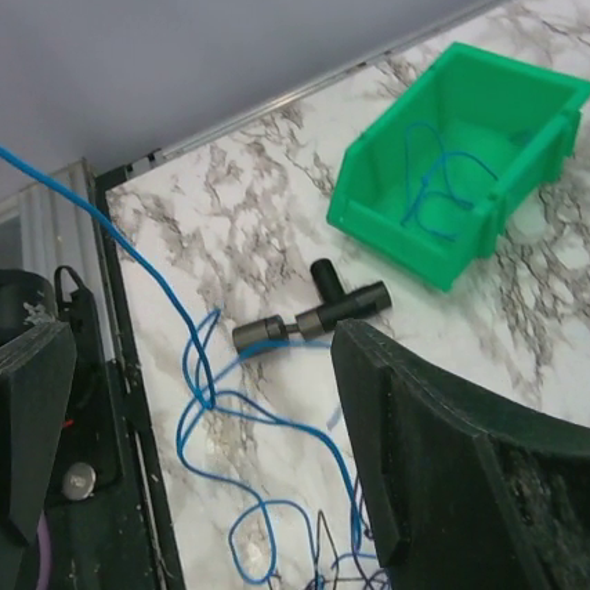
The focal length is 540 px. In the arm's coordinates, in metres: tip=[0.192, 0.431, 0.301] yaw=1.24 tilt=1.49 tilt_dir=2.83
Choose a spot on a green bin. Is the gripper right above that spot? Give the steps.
Green bin: pixel (480, 130)
Spot straight below the gripper: (343, 515)
Error right in the picture ~ 0.170 m
Error up in the picture ~ 0.308 m
Picture right, in the arm's axes = (cos(yaw), sin(yaw)) = (cos(1.24), sin(1.24)) = (0.325, 0.946)
Picture up, in the arm's axes = (-sin(yaw), cos(yaw)) = (-0.946, 0.325)
Move = error right * picture right + error up * picture up = 0.170 * (0.325, 0.946) + 0.308 * (-0.946, 0.325) = (-0.236, 0.261) m
Goal = tip + move = (0.192, 0.431) + (-0.236, 0.261) = (-0.044, 0.692) m
Distance to move = sqrt((-0.236)**2 + 0.261**2) = 0.352 m
Lined up (within 0.02 m)? 0.352 >= 0.02, so no
